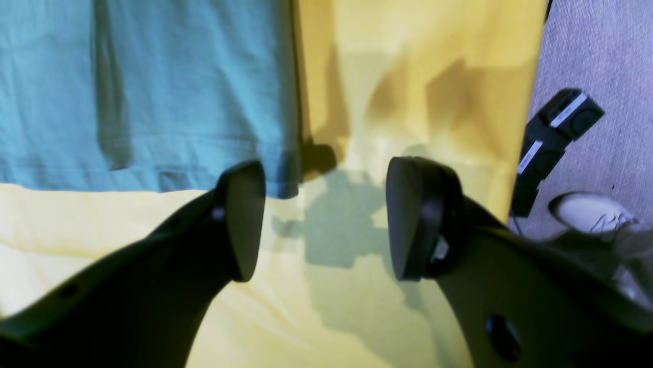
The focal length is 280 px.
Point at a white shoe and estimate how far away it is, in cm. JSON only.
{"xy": [592, 214], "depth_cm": 77.7}
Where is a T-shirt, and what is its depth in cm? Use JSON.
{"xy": [143, 92], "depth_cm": 15.5}
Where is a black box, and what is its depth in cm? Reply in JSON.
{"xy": [556, 137], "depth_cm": 75.6}
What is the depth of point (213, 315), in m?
0.210
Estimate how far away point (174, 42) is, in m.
0.141
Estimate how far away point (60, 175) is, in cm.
19.4
